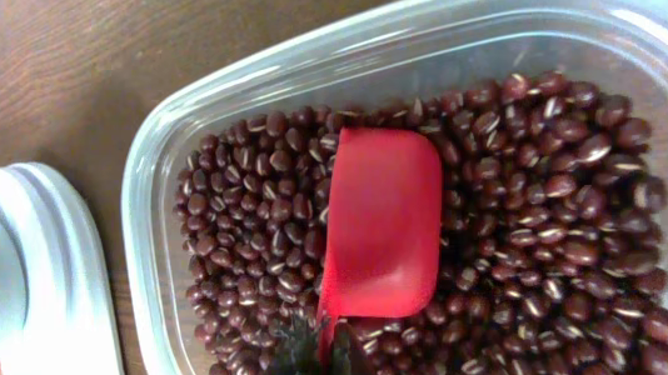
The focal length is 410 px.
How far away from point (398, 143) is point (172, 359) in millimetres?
104

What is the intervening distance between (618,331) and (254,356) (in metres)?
0.10

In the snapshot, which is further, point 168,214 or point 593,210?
point 168,214

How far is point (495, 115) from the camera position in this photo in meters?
0.11

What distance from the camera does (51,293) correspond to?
24.6 centimetres

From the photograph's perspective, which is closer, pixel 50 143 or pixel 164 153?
pixel 164 153

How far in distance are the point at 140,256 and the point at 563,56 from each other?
15.3 cm

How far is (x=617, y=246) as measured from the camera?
9.8cm

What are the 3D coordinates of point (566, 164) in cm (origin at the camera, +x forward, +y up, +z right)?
(10.0, 0.6, 5.7)

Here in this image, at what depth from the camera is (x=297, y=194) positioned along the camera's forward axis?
0.12 metres

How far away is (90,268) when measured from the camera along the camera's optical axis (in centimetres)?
25.8

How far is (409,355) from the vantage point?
12.0cm

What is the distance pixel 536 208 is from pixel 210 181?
0.10 meters

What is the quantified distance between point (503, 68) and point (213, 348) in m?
0.14

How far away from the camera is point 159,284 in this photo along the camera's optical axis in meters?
0.14

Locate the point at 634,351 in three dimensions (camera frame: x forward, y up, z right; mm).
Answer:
(96, -39, 72)

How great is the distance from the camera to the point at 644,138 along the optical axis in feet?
0.32

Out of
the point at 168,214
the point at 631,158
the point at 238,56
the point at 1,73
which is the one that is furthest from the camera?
the point at 1,73

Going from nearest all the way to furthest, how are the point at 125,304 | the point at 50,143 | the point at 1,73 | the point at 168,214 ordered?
the point at 168,214 < the point at 125,304 < the point at 50,143 < the point at 1,73

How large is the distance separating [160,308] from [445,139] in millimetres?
108

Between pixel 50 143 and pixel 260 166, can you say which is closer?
pixel 260 166

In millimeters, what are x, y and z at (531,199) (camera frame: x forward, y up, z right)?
(104, -3, 50)

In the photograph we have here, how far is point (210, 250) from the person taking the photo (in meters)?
0.13
